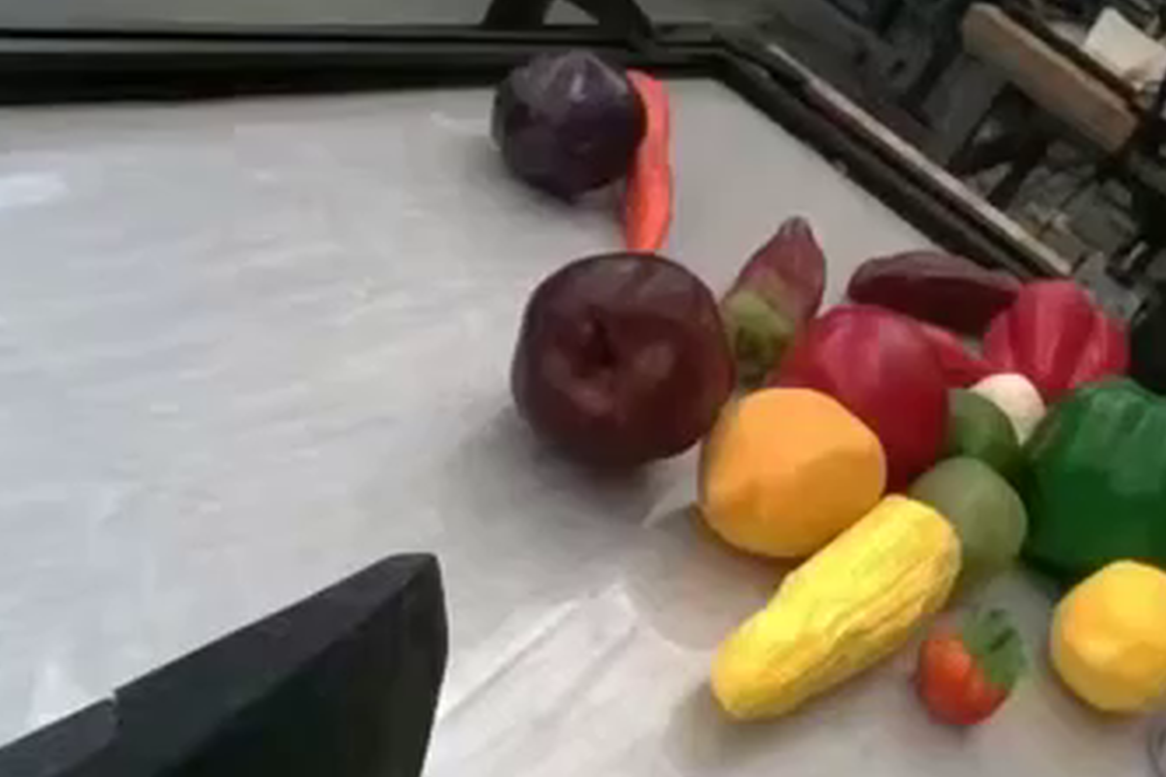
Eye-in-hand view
The real width of the yellow corn is roughly 3 centimetres.
Of the yellow corn and the green pepper @ column 1125, row 467, the more distant from the viewpoint is the green pepper.
The width across the dark red apple @ column 618, row 355 works out to 7 centimetres.
